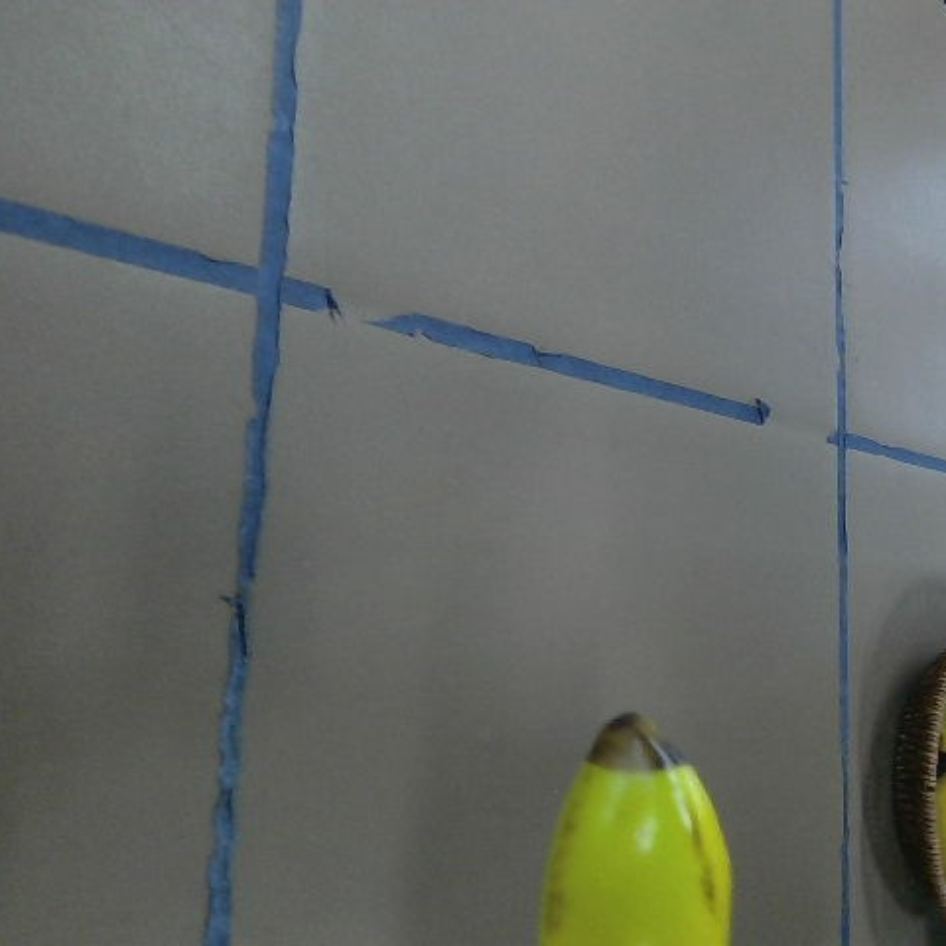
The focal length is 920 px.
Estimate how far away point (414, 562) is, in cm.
35.6
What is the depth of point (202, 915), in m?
0.289
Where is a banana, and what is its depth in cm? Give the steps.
Location: (637, 866)
Edges: (556, 829), (720, 829)
Span in pixels = 720 − 556 = 164 px
Physical span ≈ 2.9 cm
Depth = focal length × physical span / span in pixels = 920 × 2.9 / 164 = 16.3 cm
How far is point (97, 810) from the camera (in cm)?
27.0
